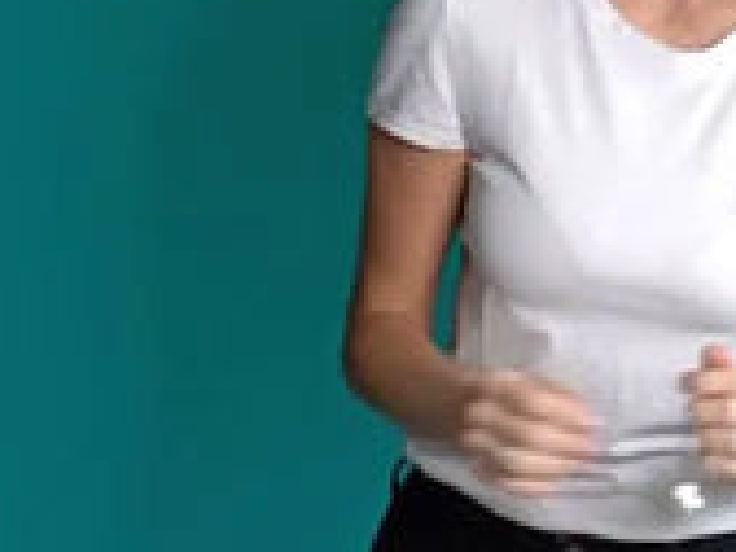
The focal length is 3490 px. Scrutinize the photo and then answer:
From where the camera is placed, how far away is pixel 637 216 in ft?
8.74

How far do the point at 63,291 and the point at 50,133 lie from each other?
0.15 meters

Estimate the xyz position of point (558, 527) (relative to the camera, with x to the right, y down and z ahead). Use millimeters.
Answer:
(145, 192, 2678)

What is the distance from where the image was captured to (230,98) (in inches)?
133

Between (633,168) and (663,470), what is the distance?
23 centimetres

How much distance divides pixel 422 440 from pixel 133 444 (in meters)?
0.73

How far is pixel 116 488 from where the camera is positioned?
11.2 ft

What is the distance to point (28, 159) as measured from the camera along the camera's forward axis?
133 inches

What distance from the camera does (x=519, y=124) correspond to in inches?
106

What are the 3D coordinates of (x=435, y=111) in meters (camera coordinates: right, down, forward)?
(0.05, -0.13, 2.72)

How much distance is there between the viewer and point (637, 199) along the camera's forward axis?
266 cm

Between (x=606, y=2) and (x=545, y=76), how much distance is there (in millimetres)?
80

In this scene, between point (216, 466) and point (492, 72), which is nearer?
point (492, 72)

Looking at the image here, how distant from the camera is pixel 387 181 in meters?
2.74

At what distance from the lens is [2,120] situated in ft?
11.0

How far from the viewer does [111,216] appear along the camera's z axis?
3.38 meters

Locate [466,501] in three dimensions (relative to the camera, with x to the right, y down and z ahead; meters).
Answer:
(0.08, 0.17, 2.71)

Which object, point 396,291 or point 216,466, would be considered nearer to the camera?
point 396,291

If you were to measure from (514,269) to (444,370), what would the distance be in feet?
0.43

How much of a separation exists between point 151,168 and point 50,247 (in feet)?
0.41
